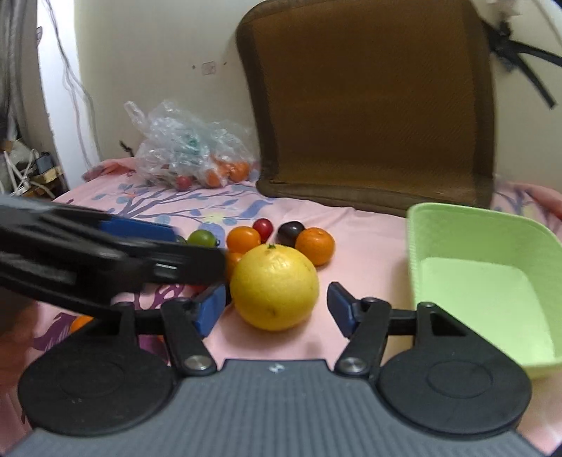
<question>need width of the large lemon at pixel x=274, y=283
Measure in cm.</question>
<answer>About 5.7cm.</answer>
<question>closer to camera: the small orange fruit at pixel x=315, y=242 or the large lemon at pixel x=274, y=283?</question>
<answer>The large lemon.</answer>
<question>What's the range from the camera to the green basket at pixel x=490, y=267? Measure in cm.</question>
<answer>About 19.2cm.</answer>
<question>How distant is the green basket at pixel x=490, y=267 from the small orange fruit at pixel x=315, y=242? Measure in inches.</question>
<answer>About 7.2in.</answer>
